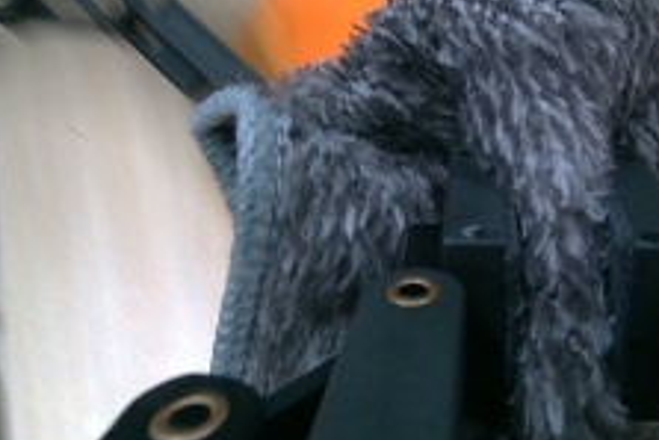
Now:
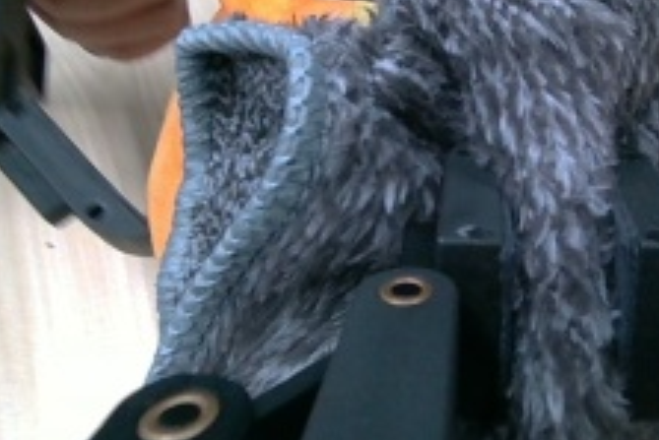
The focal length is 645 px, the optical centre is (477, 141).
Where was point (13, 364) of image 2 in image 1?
[42, 233]
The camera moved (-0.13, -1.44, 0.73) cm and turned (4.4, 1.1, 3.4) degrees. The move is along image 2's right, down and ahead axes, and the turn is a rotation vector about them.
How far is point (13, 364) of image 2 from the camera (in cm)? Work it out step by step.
In image 1: (42, 233)
Lens distortion: small
Without the rotation = (42, 233) rotated by (-4.4, -1.1, -3.4) degrees = (25, 313)
Shift in y = 313 - 364 = -51 px
Pixels from centre = 313 - 141 = 172 px
Depth = (focal length * move down - pixels from centre * move ahead) / shift = (645 * (-1.44) - 172 * 0.73) / (-51) = (-928.8 - 125.56) / (-51) = -1054.36 / (-51) = 20.7 cm
